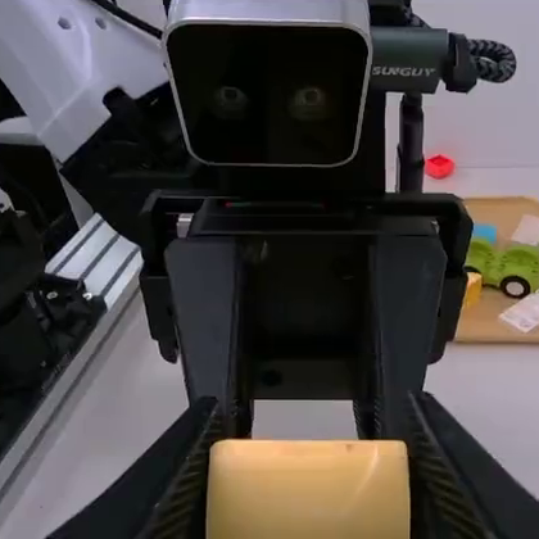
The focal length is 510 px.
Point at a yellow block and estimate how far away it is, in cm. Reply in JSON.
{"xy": [273, 488], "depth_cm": 7.8}
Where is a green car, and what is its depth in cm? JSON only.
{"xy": [515, 270], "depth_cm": 52.6}
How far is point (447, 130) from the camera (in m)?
0.775
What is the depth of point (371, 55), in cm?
10.5
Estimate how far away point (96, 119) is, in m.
0.226
